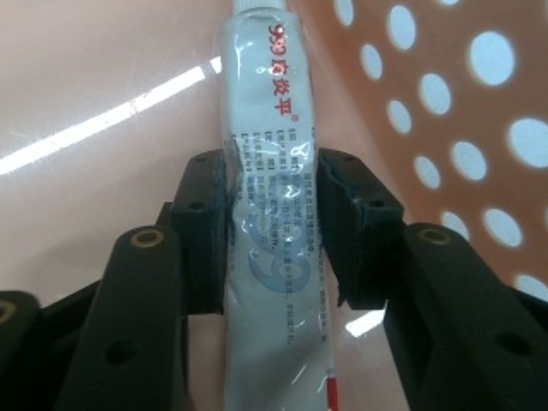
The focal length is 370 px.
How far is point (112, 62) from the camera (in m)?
0.108
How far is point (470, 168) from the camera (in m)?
0.076
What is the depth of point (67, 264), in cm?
10.5
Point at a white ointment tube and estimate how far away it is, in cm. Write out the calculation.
Position in the image: (271, 129)
Edges: (230, 205), (318, 205)
Apparent size = 318 - 230 = 88 px
Real size: about 2.3 cm
Depth = focal length * real size / apparent size = 370 * 2.3 / 88 = 9.7 cm
